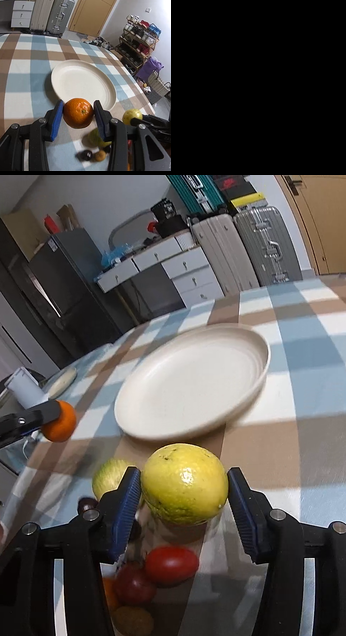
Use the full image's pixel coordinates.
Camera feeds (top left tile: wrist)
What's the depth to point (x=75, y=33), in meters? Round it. Point (x=75, y=33) appears at a camera distance of 2.46 meters.
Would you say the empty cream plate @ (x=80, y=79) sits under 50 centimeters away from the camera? Yes.
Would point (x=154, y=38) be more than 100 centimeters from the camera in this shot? Yes.
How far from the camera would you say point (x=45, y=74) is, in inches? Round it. Point (x=45, y=74) sits 12 inches from the camera.
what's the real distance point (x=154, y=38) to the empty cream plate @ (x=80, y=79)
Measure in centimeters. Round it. The vector from point (x=154, y=38) to the empty cream plate @ (x=80, y=79) has a length of 189 centimeters.
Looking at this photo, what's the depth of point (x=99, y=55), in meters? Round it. Point (x=99, y=55) has a depth from the camera of 0.59 meters.
